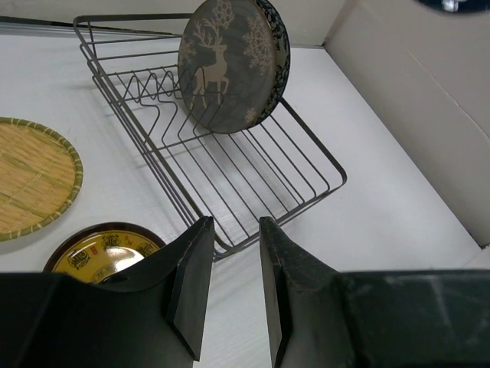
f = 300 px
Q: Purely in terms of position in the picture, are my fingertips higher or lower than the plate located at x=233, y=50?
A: Lower.
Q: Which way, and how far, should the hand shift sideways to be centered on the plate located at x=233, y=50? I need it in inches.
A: 0.5 in to the left.
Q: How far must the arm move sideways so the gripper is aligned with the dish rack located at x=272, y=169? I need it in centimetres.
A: 5.5 cm to the right.
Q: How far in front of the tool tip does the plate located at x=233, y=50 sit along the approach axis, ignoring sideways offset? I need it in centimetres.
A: About 37.5 cm.
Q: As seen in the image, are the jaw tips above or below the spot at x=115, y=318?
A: Above.
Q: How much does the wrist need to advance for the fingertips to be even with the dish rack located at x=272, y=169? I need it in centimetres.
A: About 30.2 cm.
